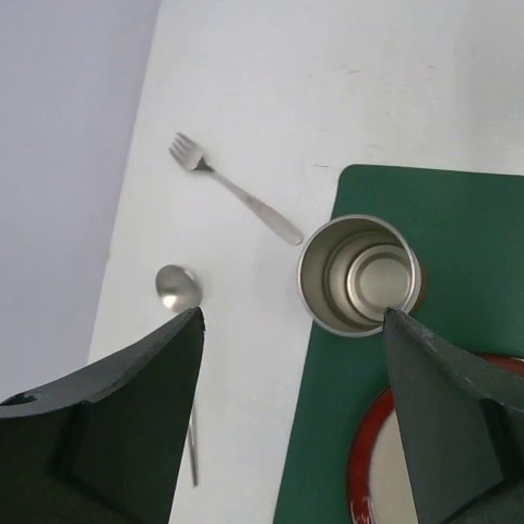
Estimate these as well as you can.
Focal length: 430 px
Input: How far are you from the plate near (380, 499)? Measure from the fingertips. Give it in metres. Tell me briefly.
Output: The gap is 0.24m.
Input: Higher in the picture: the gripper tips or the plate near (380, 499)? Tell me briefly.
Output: The gripper tips are higher in the picture.
